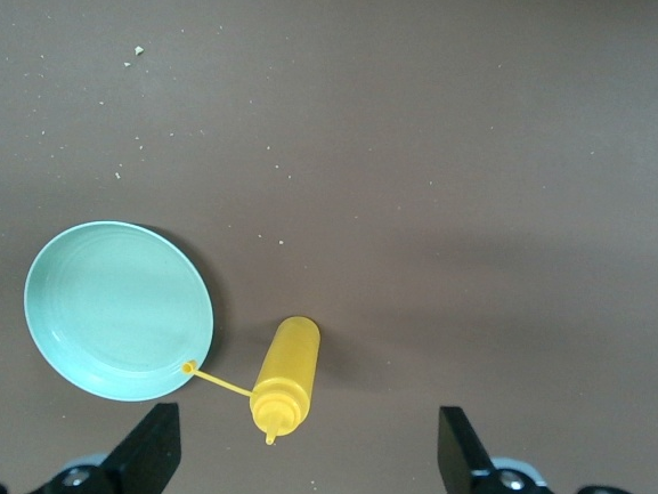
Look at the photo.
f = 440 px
The distance from the camera to the surface at column 234, row 342 comes out to 49.0 cm.
Between the surface at column 344, row 318 and the surface at column 440, row 213, the distance is 15.0 cm.
The surface at column 351, row 159 appears at a camera distance of 43.9 cm.
The image puts the surface at column 99, row 33 at a depth of 42.8 cm.
The surface at column 102, row 138 and the surface at column 99, row 33 are 9.8 cm apart.
A straight line from the surface at column 234, row 342 to the surface at column 509, row 29 would be 42.0 cm long.
As far as I can tell, the surface at column 344, row 318 is 47.4 cm from the camera.
